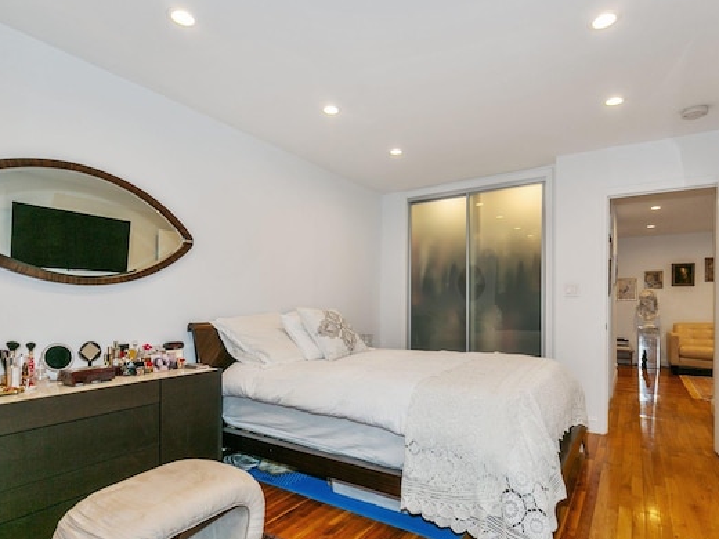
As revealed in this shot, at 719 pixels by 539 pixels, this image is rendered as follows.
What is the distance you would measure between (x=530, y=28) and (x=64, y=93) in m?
2.50

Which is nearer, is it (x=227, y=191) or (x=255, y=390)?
(x=255, y=390)

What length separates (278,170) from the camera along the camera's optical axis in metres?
3.78

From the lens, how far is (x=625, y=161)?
3583 millimetres

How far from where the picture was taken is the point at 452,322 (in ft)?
15.8

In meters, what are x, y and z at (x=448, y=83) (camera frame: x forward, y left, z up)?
(2.58, -0.55, 1.14)

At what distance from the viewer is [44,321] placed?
2233 mm

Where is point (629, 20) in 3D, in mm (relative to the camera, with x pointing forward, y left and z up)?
(1955, -1268, 1170)

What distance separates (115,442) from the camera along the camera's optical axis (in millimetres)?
2056

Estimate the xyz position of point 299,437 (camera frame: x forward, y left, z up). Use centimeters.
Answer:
(250, 36, -99)

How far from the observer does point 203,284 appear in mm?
3088

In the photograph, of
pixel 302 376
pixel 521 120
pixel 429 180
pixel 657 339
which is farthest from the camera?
pixel 657 339

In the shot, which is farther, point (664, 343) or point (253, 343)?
point (664, 343)

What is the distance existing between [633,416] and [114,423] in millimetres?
4538

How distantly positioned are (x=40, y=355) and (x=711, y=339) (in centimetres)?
867

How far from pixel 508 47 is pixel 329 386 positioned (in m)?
2.07

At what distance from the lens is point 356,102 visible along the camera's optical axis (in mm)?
2873

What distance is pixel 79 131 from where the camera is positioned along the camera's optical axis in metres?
2.41

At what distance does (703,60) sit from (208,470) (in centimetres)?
322

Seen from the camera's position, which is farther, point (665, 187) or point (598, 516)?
point (665, 187)

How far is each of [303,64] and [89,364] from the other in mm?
2080

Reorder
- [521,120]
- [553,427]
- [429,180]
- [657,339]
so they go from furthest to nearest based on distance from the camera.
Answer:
[657,339], [429,180], [521,120], [553,427]

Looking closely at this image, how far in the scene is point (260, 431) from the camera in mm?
2653
